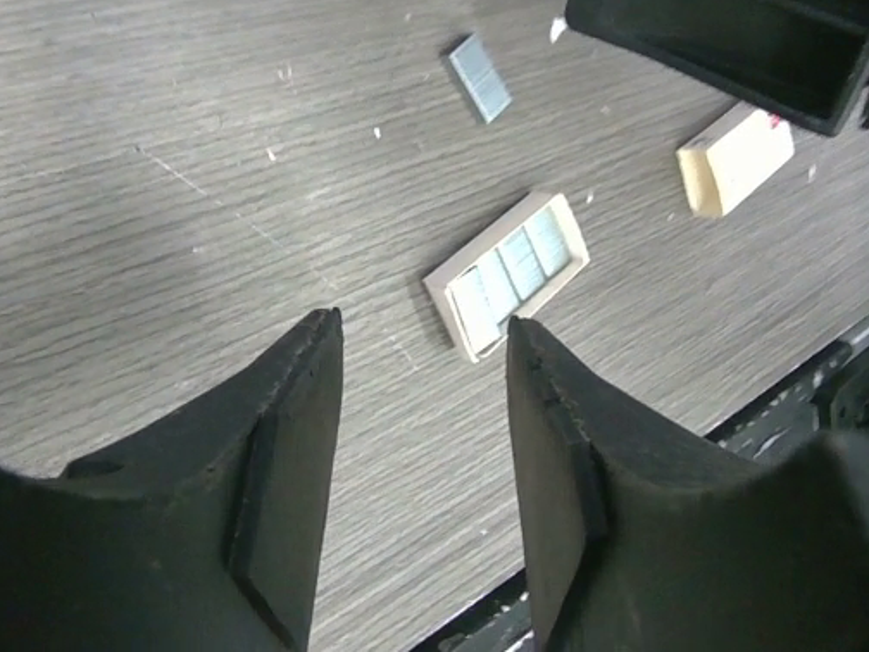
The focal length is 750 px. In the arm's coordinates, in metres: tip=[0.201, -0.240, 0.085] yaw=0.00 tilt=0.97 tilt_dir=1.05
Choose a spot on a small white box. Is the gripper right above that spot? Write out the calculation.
Small white box: pixel (742, 150)
Going straight down, the gripper lands at: (269, 290)
Gap right in the picture ≈ 0.201 m
Gap up in the picture ≈ 0.044 m
Picture right, in the arm's axes = (cos(yaw), sin(yaw)) = (cos(0.00), sin(0.00)) = (1.000, 0.000)
Picture up, in the arm's axes = (-sin(yaw), cos(yaw)) = (0.000, 1.000)
Move = gap right * picture right + gap up * picture up = 0.201 * (1.000, 0.000) + 0.044 * (0.000, 1.000) = (0.201, 0.044) m
Goal = tip + move = (0.201, -0.240) + (0.201, 0.044) = (0.402, -0.196) m
Length of the move = sqrt(0.201^2 + 0.044^2) = 0.206 m
Lined up (within 0.02 m)? 0.206 >= 0.02, so no
